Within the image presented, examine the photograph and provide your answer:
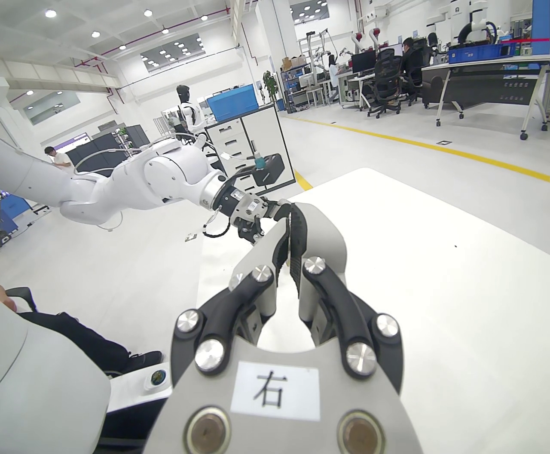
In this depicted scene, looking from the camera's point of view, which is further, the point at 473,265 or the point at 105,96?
the point at 105,96

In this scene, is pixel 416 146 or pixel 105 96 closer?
pixel 416 146

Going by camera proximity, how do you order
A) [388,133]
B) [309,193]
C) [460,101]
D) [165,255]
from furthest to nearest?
[388,133] → [460,101] → [165,255] → [309,193]

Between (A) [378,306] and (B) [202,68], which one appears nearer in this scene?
(A) [378,306]

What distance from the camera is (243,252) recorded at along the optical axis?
537 mm

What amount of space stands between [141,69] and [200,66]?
1593 mm

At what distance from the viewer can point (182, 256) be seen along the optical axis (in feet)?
6.206

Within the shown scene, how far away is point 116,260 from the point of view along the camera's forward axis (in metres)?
2.208

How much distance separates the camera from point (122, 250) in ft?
7.724

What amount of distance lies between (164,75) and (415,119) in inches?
237.96

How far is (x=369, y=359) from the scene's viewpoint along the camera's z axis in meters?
0.059

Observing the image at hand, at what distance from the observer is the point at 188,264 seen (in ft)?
5.794

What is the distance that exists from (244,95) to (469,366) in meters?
2.462

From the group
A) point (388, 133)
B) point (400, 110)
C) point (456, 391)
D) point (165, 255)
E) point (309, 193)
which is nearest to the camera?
point (456, 391)

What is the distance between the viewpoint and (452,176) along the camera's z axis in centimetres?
161.6

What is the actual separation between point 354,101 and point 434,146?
2.986 m

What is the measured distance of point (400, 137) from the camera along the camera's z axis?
101.04 inches

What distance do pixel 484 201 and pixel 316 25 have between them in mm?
6325

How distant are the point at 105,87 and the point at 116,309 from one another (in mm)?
6313

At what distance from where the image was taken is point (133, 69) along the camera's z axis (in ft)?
16.979

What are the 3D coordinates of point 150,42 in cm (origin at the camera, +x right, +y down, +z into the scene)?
(-332.3, -452.5, 501.4)

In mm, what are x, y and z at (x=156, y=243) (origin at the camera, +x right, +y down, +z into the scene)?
(-1331, 312, 2238)

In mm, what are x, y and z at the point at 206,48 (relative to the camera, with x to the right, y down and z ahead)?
(-1884, -4460, 5278)
